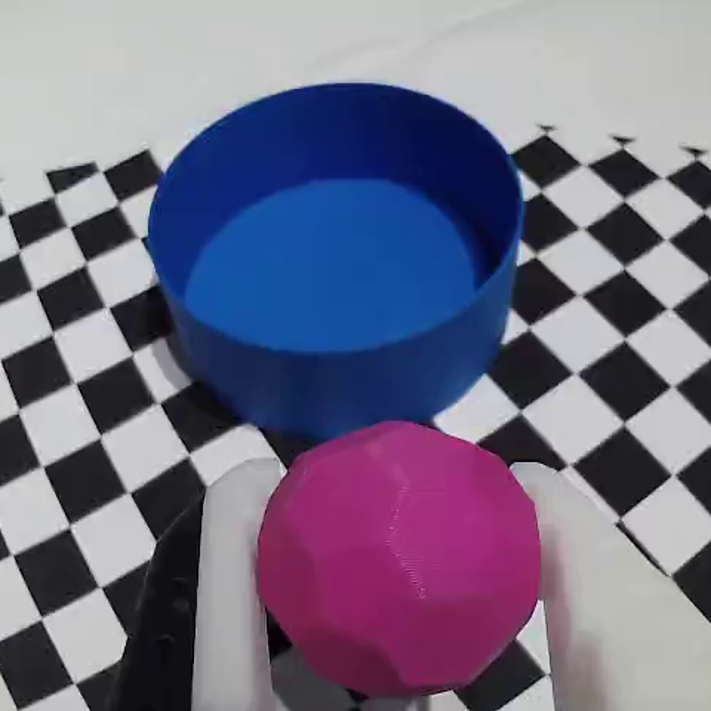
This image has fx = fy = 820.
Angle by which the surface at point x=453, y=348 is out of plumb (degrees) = 1
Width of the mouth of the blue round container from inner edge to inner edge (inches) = 4
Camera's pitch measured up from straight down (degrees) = 34
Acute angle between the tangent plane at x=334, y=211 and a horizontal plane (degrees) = 1
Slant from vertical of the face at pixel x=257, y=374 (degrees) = 1
